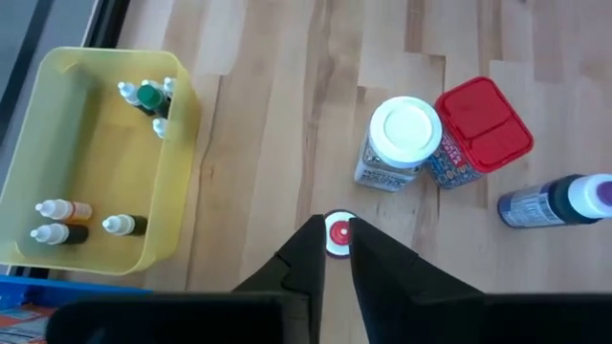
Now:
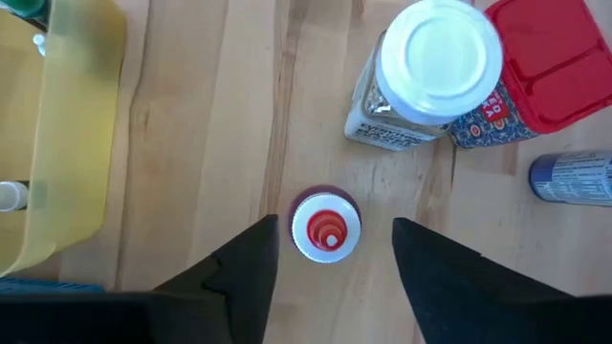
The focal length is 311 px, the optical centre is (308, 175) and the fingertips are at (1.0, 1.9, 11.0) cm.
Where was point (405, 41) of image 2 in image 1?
[384, 120]
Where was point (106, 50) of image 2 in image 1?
[190, 126]
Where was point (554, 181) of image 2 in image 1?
[512, 210]
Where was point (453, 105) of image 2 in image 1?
[415, 155]
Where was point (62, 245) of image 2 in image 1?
[158, 257]
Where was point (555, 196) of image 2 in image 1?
[516, 222]
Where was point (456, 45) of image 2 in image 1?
[413, 121]
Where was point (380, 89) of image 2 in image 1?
[372, 147]
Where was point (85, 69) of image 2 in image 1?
[180, 140]
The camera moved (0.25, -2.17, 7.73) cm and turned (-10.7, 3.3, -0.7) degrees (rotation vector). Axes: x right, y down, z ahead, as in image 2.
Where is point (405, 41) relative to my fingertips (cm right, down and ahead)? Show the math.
Match in image 1: (384, 120)
Lens distortion: small
Without the rotation = (384, 120) rotated by (10.7, -3.3, 0.7) degrees = (370, 59)
Parallax in x = 370 - 405 = -35 px
Pixels from centre = 370 - 308 = 62 px
Depth = (focal length * move right - pixels from centre * move ahead) / parallax = (311 * 0.25 - 62 * 7.73) / (-35) = (77.75 - 479.26) / (-35) = -401.51 / (-35) = 11.5 cm
Right of the camera = (x - centre x) * depth / focal length = (405 - 308) * 11.5 / 311 = 3.6 cm
Down from the camera = (y - centre y) * depth / focal length = (41 - 175) * 11.5 / 311 = -5.0 cm
From the fingertips = (right, down, depth) - fingertips = (3.6, -5.0, 11.5) - (1.0, 1.9, 11.0) = (2.6, -6.9, 0.5) cm
Is that point where the fingertips would close? no
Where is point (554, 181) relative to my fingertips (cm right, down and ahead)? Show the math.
Match in image 1: (512, 210)
Lens distortion: small
Without the rotation = (512, 210) rotated by (10.7, -3.3, 0.7) degrees = (486, 154)
Parallax in x = 486 - 554 = -68 px
Pixels from centre = 486 - 308 = 178 px
Depth = (focal length * move right - pixels from centre * move ahead) / parallax = (311 * 0.25 - 178 * 7.73) / (-68) = (77.75 - 1375.94) / (-68) = -1298.19 / (-68) = 19.1 cm
Right of the camera ≈ 15.3 cm
Down from the camera ≈ 0.4 cm
From the fingertips = (right, down, depth) - fingertips = (15.3, 0.4, 19.1) - (1.0, 1.9, 11.0) = (14.3, -1.5, 8.1) cm
Is that point where the fingertips would close? no
